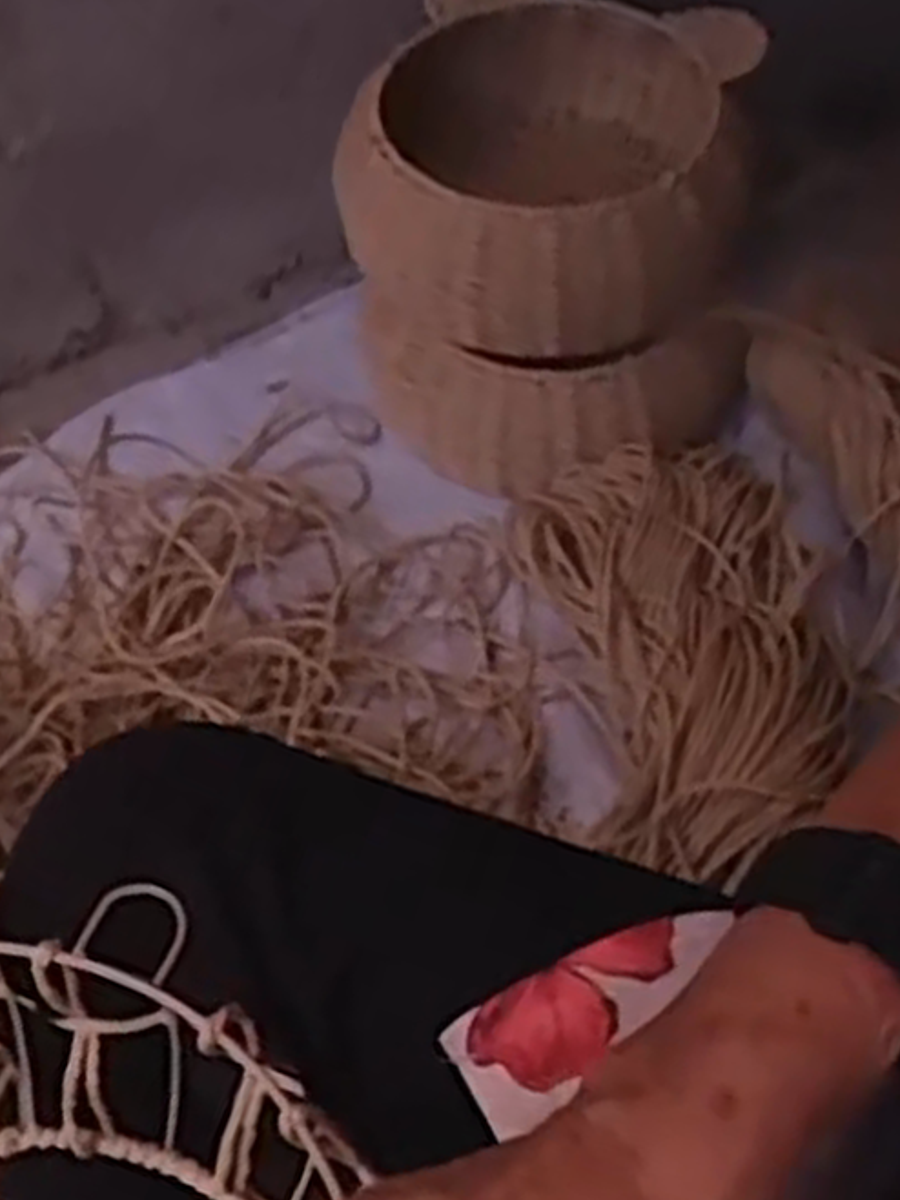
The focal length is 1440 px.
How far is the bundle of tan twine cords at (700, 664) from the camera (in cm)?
100.6
